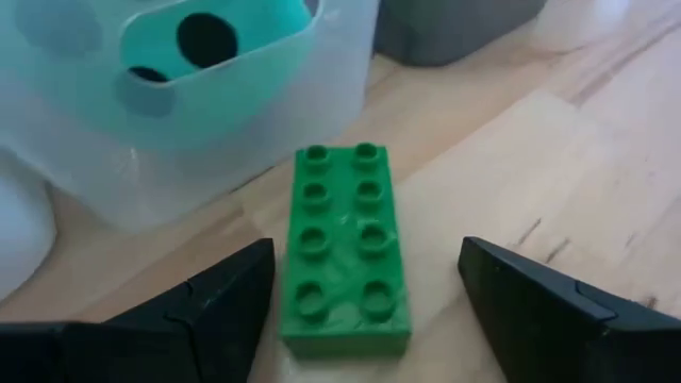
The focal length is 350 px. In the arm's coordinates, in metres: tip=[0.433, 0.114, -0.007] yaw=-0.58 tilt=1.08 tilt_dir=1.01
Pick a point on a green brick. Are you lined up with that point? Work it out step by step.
Green brick: at (343, 250)
Spot straight below the gripper: (374, 254)
Offset right in the picture: about -0.010 m
Offset up in the picture: about -0.009 m
Picture right, in the arm's axes = (cos(yaw), sin(yaw)) = (cos(-0.58), sin(-0.58)) = (0.836, -0.548)
Picture up, in the arm's axes = (-sin(yaw), cos(yaw)) = (0.548, 0.836)
Move = offset right * picture right + offset up * picture up = -0.010 * (0.836, -0.548) + (-0.009) * (0.548, 0.836) = (-0.013, -0.002) m
New position = tip + move = (0.433, 0.114) + (-0.013, -0.002) = (0.420, 0.112) m
Length of the move = sqrt((-0.013)^2 + (-0.002)^2) = 0.013 m
Lined up (within 0.02 m)? 0.013 < 0.02, so yes
